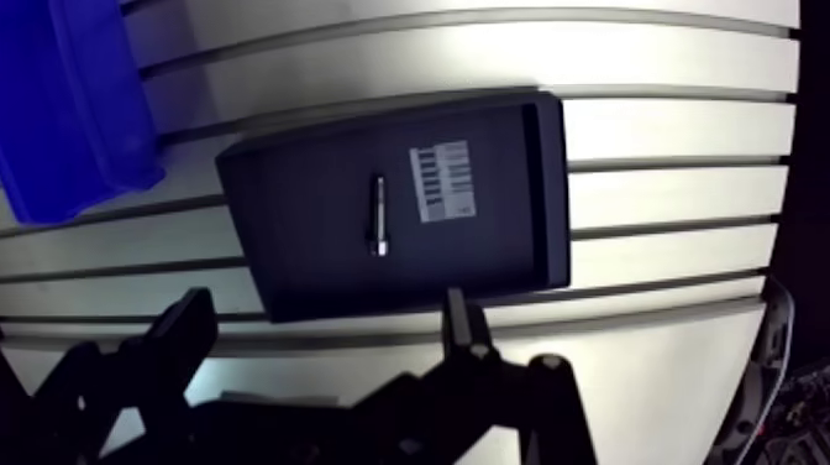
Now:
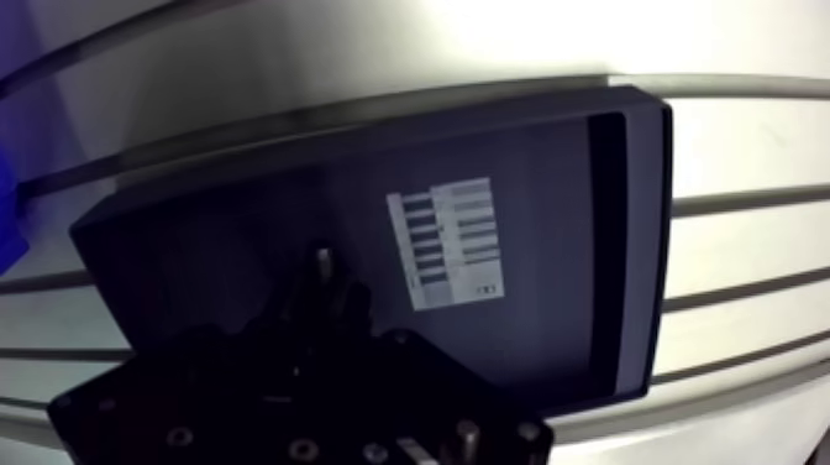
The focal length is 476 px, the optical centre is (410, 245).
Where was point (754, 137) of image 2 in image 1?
[636, 123]
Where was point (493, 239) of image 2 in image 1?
[468, 178]
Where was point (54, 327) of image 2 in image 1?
[161, 242]
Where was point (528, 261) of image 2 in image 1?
[489, 192]
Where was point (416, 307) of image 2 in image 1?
[423, 220]
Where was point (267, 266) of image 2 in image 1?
[335, 190]
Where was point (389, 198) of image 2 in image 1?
[411, 150]
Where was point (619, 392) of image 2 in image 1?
[552, 283]
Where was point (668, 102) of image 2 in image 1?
[574, 101]
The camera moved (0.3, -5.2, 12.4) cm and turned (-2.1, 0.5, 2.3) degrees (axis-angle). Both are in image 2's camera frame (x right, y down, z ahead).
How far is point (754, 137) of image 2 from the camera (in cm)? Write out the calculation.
Match in image 1: (636, 123)
Lens distortion: too large to triangulate
Depth ≈ 15.2 cm
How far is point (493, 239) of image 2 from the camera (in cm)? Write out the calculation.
Match in image 1: (468, 178)
Lens distortion: small
Corrected for the turn = (468, 178) rotated by (2.1, -0.5, -2.3) degrees = (461, 158)
Disparity in y = 158 − 239 = -81 px
Pixels from centre = 158 − 245 = -87 px
Depth = (focal length × move down − pixels from centre × move ahead) / disparity = (476 × (-5.2) − (-87) × 12.4) / (-81) = (-2475.2 − (-1078.8)) / (-81) = -1396.4 / (-81) = 17.2 cm
